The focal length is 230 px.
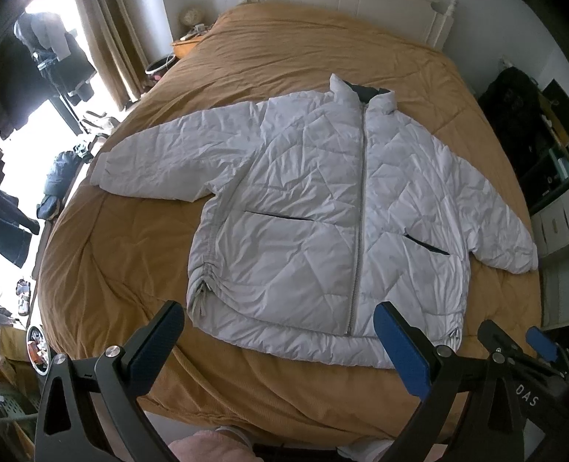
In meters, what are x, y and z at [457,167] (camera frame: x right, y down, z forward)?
(0.450, -0.166, 0.448)

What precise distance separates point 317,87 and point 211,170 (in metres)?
0.46

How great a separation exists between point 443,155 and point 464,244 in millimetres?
247

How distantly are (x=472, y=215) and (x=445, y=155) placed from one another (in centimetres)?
17.7

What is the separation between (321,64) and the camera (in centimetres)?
72.5

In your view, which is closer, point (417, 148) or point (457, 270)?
point (457, 270)

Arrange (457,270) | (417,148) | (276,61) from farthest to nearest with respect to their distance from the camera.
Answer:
(276,61) → (417,148) → (457,270)

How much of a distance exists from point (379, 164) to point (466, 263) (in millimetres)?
286

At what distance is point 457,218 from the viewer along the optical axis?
38.9 cm

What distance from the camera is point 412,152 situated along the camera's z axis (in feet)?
1.54

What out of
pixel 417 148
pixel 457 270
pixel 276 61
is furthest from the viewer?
pixel 276 61

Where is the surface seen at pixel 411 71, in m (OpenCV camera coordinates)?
(0.623, -0.773, 0.771)

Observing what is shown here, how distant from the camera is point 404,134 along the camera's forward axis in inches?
19.58

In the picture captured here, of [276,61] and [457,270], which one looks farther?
[276,61]

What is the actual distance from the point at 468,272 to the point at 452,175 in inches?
9.68

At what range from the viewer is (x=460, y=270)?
340 mm

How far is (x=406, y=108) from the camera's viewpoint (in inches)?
24.38

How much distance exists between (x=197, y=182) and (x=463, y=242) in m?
0.61

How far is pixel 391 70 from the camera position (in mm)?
750

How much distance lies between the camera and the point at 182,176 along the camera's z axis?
512 mm

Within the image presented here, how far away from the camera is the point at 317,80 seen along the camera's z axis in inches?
26.24

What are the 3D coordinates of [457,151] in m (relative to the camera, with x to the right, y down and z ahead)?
(0.567, -0.260, 0.551)
